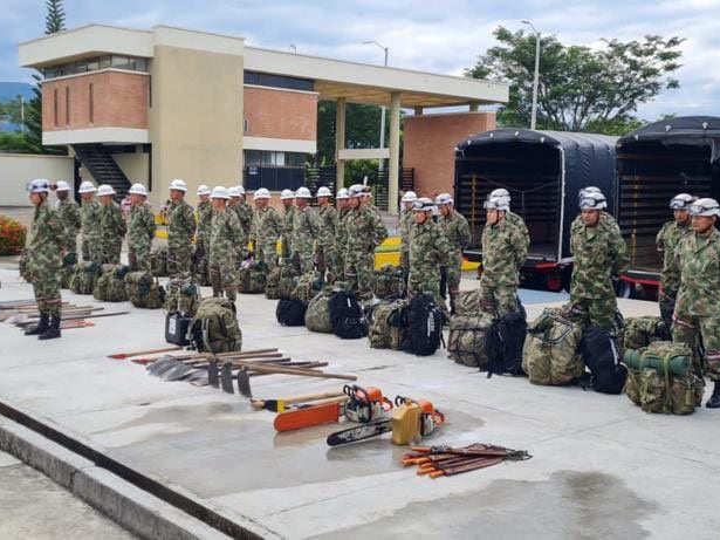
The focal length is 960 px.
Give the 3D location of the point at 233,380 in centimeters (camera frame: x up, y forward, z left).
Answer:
(-107, 931, 123)

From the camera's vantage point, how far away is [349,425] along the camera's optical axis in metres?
7.66

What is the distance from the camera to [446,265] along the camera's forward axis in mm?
12560

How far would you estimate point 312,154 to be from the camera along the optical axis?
45.4 meters

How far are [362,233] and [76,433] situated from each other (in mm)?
7273

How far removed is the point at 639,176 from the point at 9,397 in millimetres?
11444

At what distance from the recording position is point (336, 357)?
10757mm

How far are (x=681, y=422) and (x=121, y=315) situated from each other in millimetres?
8431

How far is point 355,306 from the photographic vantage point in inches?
479

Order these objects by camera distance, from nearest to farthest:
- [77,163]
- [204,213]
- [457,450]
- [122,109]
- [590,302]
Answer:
[457,450]
[590,302]
[204,213]
[122,109]
[77,163]

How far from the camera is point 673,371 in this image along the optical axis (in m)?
8.13

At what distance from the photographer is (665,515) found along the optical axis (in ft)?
18.4

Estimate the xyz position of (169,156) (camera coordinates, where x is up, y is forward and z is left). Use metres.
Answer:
(4.57, 38.62, 7.68)

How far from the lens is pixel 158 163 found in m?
38.5

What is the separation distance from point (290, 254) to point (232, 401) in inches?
330

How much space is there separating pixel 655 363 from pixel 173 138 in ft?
108

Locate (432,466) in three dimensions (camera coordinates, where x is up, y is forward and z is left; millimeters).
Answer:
(-1321, 6455, -487)

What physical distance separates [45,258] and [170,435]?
16.8ft

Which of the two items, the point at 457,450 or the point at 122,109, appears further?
the point at 122,109

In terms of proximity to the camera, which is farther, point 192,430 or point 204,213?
point 204,213

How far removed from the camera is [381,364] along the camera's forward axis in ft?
34.0

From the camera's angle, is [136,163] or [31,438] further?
[136,163]

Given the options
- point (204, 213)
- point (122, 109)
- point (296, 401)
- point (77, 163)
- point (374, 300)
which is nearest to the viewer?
point (296, 401)
